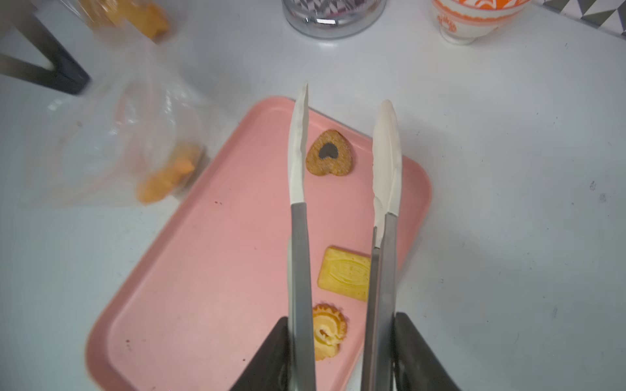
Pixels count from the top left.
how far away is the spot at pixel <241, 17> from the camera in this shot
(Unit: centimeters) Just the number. 33.4
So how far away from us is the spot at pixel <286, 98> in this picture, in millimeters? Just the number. 267
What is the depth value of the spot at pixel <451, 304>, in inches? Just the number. 7.7
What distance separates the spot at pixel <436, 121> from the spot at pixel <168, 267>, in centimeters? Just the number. 32.8
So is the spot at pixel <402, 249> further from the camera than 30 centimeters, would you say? no
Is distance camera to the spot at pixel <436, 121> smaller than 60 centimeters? yes
